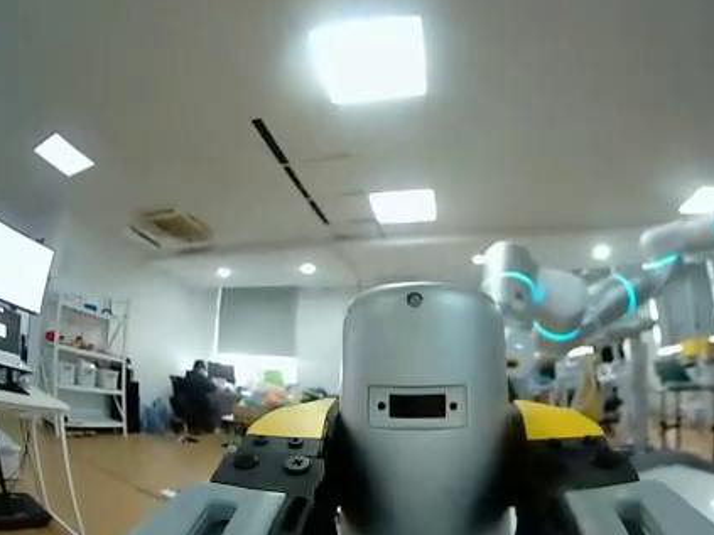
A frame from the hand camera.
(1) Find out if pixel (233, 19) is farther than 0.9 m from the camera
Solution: Yes
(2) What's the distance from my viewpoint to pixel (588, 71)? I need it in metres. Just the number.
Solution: 1.62
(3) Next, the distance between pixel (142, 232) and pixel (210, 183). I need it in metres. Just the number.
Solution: 1.77
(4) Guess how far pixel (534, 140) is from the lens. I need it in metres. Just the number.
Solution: 2.34
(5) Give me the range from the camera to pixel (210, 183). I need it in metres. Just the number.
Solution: 3.07
